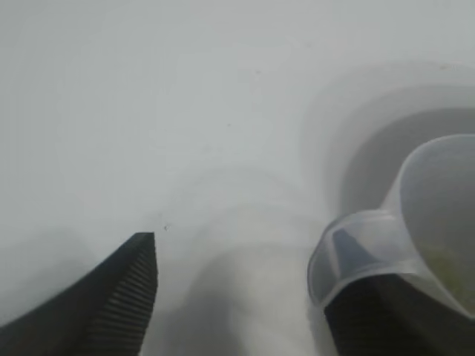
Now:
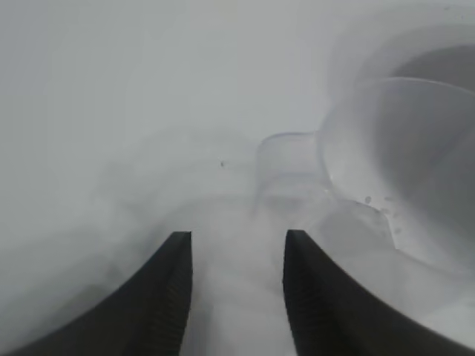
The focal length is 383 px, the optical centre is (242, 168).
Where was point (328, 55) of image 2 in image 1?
[303, 109]
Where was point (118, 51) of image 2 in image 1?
[83, 98]
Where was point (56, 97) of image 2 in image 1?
[7, 144]
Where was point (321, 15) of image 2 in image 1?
[302, 67]
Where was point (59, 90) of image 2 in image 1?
[11, 136]
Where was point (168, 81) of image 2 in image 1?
[129, 131]
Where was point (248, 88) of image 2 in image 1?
[212, 141]
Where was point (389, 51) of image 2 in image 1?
[370, 106]
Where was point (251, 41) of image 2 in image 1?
[223, 92]
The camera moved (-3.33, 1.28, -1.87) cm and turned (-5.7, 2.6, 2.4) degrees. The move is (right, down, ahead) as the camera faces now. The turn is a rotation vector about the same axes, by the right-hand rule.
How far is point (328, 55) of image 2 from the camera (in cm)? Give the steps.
Match in image 1: (303, 109)
Lens distortion: small
Corrected for the turn = (303, 109) rotated by (5.7, -2.6, -2.4) degrees = (283, 68)
Parallax in x = 283 - 328 = -45 px
Pixels from centre = 283 - 242 = 41 px
Depth = (focal length * move right - pixels from centre * move ahead) / parallax = (383 * (-3.33) - 41 * (-1.87)) / (-45) = (-1275.39 - (-76.67)) / (-45) = -1198.72 / (-45) = 26.6 cm
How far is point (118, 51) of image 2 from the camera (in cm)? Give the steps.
Match in image 1: (83, 98)
Lens distortion: small
Corrected for the turn = (83, 98) rotated by (5.7, -2.6, -2.4) degrees = (54, 63)
Parallax in x = 54 - 118 = -64 px
Pixels from centre = 54 - 242 = -188 px
Depth = (focal length * move right - pixels from centre * move ahead) / parallax = (383 * (-3.33) - (-188) * (-1.87)) / (-64) = (-1275.39 - 351.56) / (-64) = -1626.95 / (-64) = 25.4 cm
